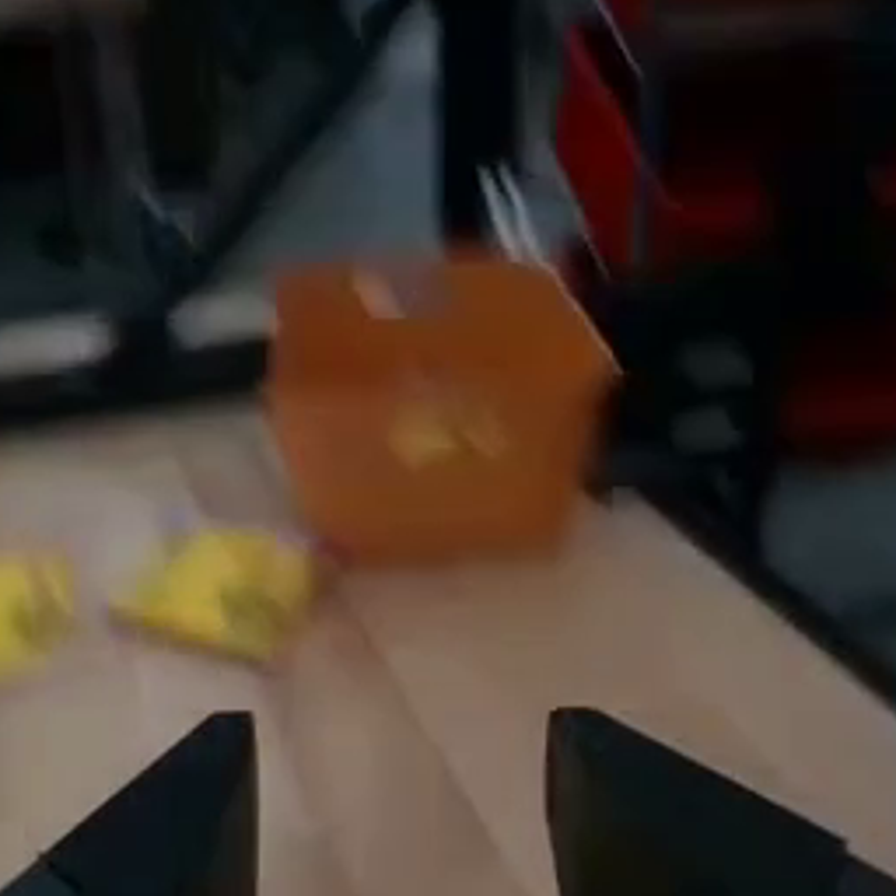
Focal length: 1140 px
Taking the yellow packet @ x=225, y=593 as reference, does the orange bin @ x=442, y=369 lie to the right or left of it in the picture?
Right.
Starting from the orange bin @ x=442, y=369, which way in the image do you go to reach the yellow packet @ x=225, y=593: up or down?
Down.
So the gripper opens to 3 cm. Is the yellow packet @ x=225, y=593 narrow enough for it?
No.
